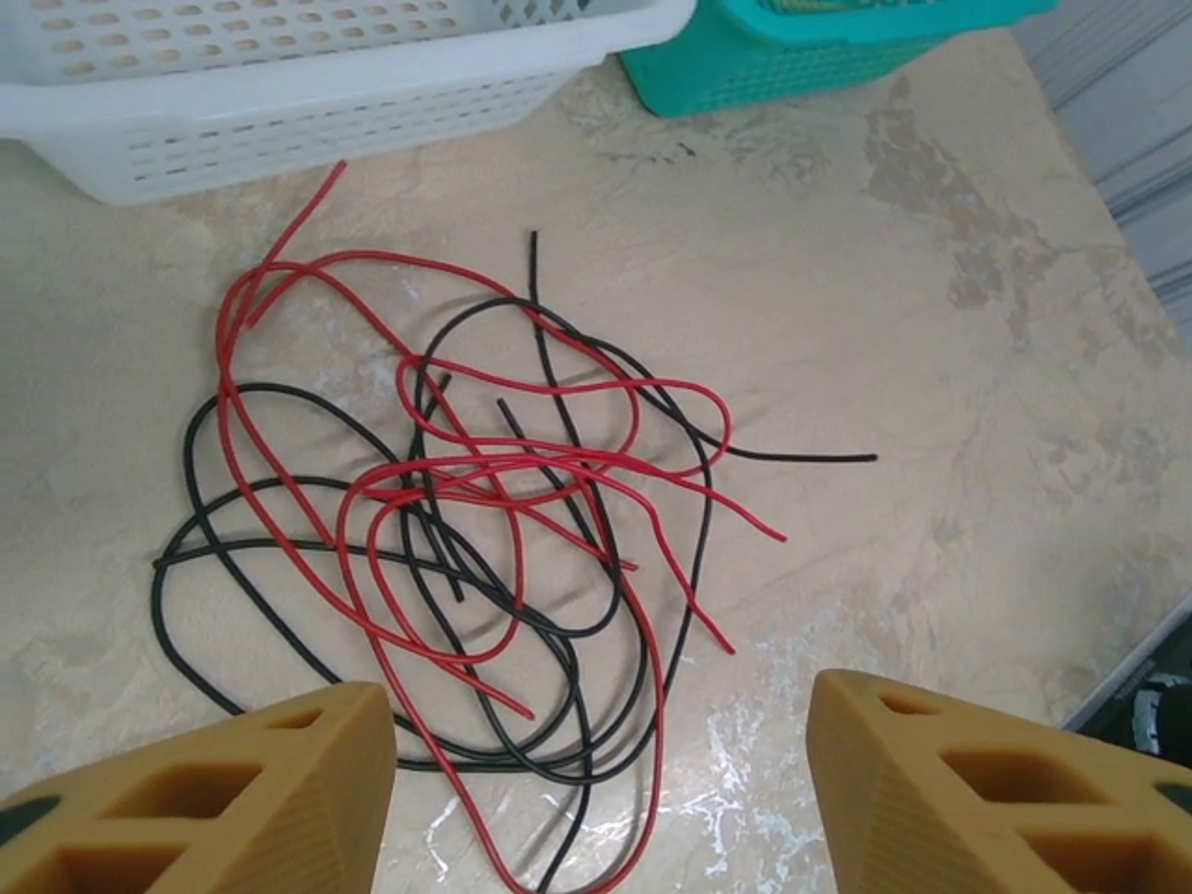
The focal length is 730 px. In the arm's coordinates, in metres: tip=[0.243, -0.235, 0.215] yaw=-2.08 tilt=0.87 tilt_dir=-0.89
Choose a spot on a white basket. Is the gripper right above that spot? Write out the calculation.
White basket: pixel (151, 101)
Spot straight below the gripper: (375, 694)
Error right in the image ≈ -0.086 m
Error up in the image ≈ 0.143 m
Image right, in the arm's axes = (cos(yaw), sin(yaw)) = (cos(-2.08), sin(-2.08)) = (-0.487, -0.873)
Image up, in the arm's axes = (-sin(yaw), cos(yaw)) = (0.873, -0.487)
Move = error right * image right + error up * image up = -0.086 * (-0.487, -0.873) + 0.143 * (0.873, -0.487) = (0.167, 0.005) m
New position = tip + move = (0.243, -0.235) + (0.167, 0.005) = (0.410, -0.230) m
Length of the move = sqrt(0.167^2 + 0.005^2) = 0.167 m
Lined up (within 0.02 m)? 0.167 >= 0.02, so no
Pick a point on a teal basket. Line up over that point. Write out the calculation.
Teal basket: pixel (742, 51)
Spot straight below the gripper: (375, 694)
Error right in the image ≈ 0.116 m
Error up in the image ≈ 0.268 m
Image right, in the arm's axes = (cos(yaw), sin(yaw)) = (cos(-2.08), sin(-2.08)) = (-0.487, -0.873)
Image up, in the arm's axes = (-sin(yaw), cos(yaw)) = (0.873, -0.487)
Move = error right * image right + error up * image up = 0.116 * (-0.487, -0.873) + 0.268 * (0.873, -0.487) = (0.177, -0.232) m
New position = tip + move = (0.243, -0.235) + (0.177, -0.232) = (0.420, -0.467) m
Length of the move = sqrt(0.177^2 + (-0.232)^2) = 0.292 m
Already lined up (within 0.02 m)? 0.292 >= 0.02, so no
